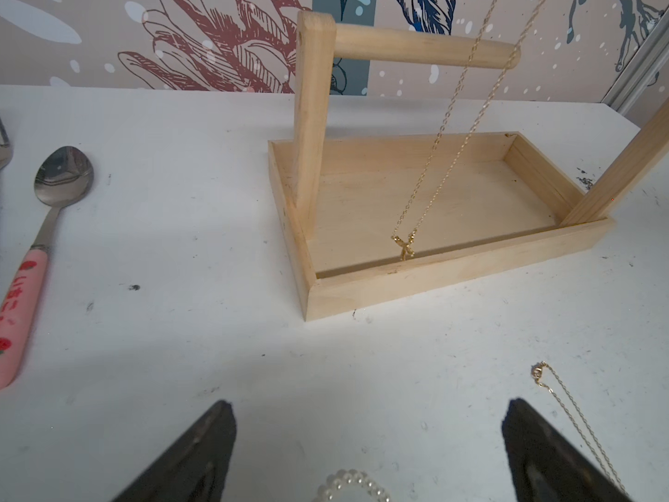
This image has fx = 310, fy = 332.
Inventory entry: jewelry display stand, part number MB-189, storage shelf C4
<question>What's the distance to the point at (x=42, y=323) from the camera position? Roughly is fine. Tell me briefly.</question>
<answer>Around 202 mm.</answer>
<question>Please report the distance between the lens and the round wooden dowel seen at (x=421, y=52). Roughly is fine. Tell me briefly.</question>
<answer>168 mm.</answer>
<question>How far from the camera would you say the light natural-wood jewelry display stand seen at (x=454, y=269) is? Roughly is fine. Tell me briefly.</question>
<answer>Around 230 mm.</answer>
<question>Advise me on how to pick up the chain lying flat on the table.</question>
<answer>Pinch it gently and lift slowly to avoid tangling</answer>
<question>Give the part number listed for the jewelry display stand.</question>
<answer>MB-189</answer>
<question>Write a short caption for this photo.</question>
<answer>Jewelry and a wooden stand on a white table</answer>
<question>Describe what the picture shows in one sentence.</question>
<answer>A gripper faces a white tabletop with a wooden stand holding a gold-coloured necklace, another thin chain, a string of pearl-like beads and a pink-handled spoon.</answer>
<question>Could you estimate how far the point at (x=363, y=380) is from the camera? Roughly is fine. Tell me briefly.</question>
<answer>Its depth is about 198 mm.</answer>
